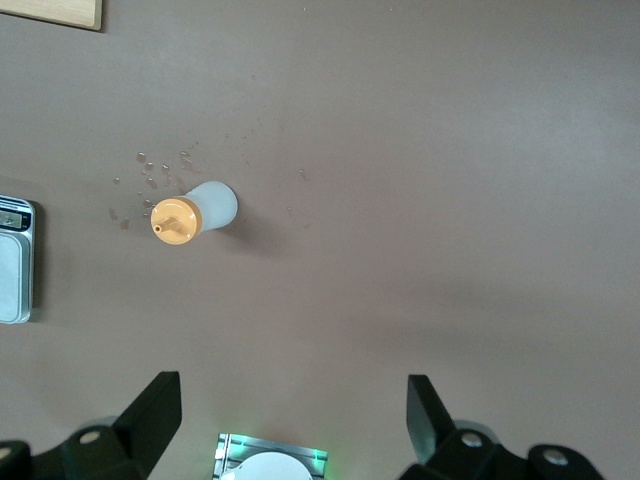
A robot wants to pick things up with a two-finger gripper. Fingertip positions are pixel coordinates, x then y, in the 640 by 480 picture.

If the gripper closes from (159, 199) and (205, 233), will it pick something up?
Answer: Yes

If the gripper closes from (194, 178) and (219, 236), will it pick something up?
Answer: No

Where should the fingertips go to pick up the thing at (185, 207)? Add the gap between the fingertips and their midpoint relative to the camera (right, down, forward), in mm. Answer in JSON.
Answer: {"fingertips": [[170, 188], [197, 246]], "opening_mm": 74, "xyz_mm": [-162, -28, 452]}

